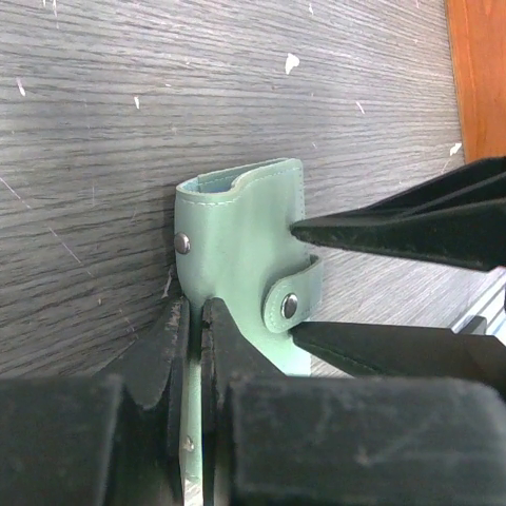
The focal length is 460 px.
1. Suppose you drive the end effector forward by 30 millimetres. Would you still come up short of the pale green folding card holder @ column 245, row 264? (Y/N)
N.
